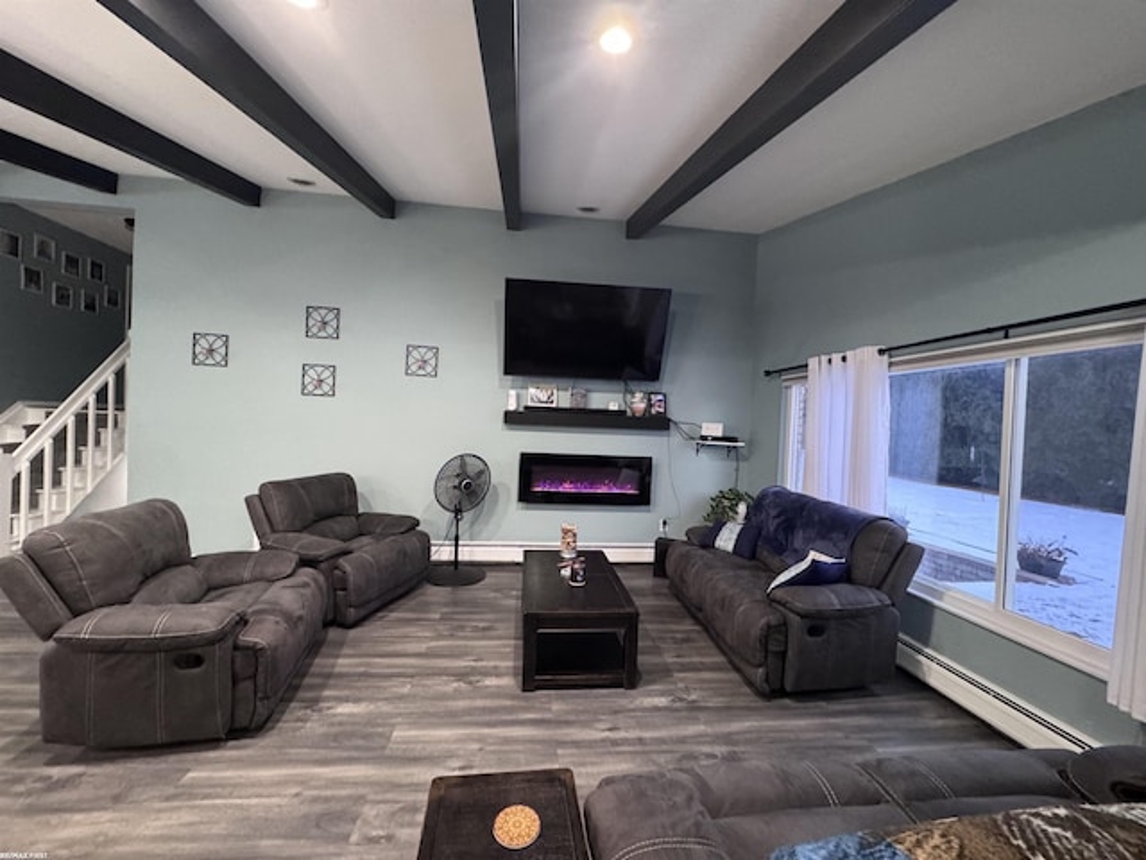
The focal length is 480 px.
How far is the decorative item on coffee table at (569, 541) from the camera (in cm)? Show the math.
Endpoints: (569, 524), (568, 558)
Physical size ≈ 23.0 cm
Size in the image = √((569 - 568)² + (558 - 524)²) = 34 px
Distance from the camera = focal length · physical size / size in the image = 480 · 23.0 / 34 = 324.7 cm
